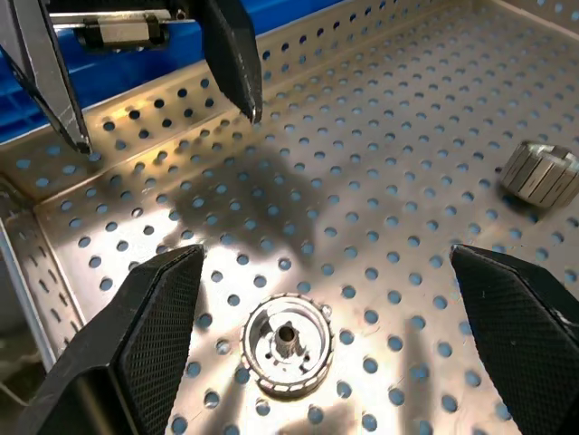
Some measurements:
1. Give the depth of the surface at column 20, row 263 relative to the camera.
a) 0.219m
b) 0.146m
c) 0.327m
b
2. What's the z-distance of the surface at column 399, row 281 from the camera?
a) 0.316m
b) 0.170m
b
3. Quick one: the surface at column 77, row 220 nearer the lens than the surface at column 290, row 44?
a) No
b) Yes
b
